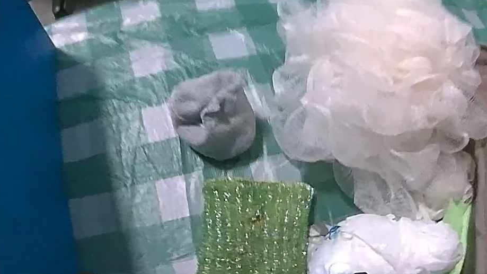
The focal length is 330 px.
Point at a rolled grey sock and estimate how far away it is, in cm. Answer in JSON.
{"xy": [217, 122], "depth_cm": 20.1}
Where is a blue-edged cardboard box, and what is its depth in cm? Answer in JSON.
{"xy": [23, 124], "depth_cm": 17.6}
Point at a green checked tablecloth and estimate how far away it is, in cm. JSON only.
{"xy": [140, 167], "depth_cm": 23.3}
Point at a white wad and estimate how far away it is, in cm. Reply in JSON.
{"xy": [381, 254], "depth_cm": 15.4}
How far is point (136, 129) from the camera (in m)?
0.240
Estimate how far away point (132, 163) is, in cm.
23.4
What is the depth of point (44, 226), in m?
0.179
